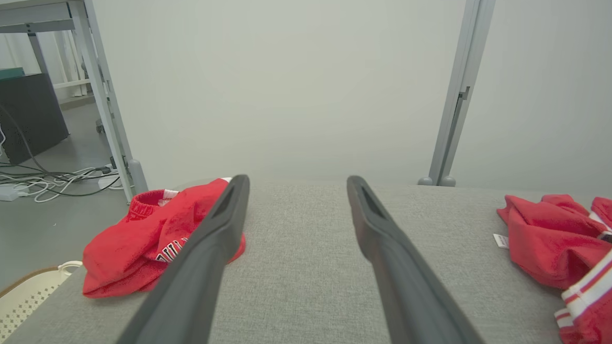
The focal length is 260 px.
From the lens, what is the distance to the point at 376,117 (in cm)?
69.4

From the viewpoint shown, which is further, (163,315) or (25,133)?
(25,133)

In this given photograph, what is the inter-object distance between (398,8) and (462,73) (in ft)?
0.743

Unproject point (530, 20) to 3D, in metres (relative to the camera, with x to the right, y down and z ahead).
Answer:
(0.518, -0.351, 0.553)

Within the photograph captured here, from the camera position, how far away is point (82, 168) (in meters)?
1.349

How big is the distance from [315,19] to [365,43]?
0.447ft

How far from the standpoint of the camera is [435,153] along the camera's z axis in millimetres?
720

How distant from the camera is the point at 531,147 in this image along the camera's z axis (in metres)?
0.681

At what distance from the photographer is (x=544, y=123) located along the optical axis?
2.126 ft

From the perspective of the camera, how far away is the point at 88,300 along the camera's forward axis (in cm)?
25.8

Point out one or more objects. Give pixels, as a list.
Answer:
- white perforated basket (13, 304)

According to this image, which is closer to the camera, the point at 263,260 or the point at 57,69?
the point at 263,260

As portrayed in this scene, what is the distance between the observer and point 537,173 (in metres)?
0.710

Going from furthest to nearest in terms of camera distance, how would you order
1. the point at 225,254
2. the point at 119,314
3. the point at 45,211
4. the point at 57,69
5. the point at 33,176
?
1. the point at 57,69
2. the point at 33,176
3. the point at 45,211
4. the point at 119,314
5. the point at 225,254

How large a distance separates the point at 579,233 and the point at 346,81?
54.2cm

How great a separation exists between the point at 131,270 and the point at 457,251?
35.4cm

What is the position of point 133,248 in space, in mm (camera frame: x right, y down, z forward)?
(-166, 74, 246)

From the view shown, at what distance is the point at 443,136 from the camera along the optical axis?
69.7 centimetres
